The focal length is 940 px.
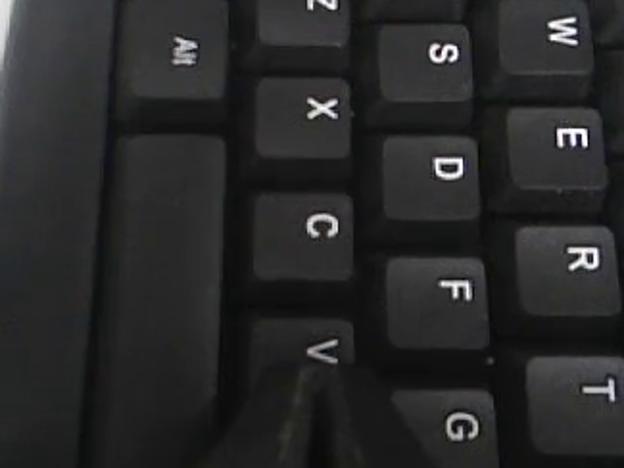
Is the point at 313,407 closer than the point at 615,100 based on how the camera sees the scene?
Yes

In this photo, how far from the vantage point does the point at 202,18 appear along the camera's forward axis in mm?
147

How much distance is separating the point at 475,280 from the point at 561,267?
0.013 metres

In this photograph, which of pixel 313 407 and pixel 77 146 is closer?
pixel 313 407

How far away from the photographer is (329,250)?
0.444 feet

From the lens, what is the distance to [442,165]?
140 mm

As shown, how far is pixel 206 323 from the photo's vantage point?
13.2 centimetres

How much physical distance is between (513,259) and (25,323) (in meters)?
0.070

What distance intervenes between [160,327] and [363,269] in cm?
3.0

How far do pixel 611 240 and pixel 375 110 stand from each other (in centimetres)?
3.9

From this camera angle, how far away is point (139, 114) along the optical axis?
14.3cm

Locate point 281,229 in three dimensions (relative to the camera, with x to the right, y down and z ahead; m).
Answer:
(-0.004, -0.001, 0.136)

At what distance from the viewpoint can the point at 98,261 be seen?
13.8 centimetres

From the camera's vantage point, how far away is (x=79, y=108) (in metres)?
0.145

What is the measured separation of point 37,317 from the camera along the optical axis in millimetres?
135

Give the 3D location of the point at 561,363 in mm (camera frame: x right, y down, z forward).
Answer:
(34, 18, 131)

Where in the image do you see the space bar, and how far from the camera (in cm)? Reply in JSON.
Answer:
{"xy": [152, 336], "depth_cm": 13.1}
